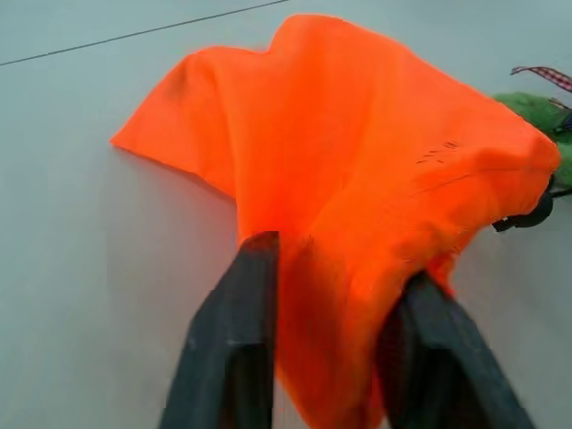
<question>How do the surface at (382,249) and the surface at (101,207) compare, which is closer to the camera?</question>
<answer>The surface at (382,249).</answer>
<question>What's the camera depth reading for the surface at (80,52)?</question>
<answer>22.3 cm.</answer>
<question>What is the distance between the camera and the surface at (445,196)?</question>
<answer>7.8 cm.</answer>
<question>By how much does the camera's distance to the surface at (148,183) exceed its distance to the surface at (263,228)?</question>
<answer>5.2 cm.</answer>
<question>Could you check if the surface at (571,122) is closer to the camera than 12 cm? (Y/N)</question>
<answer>N.</answer>
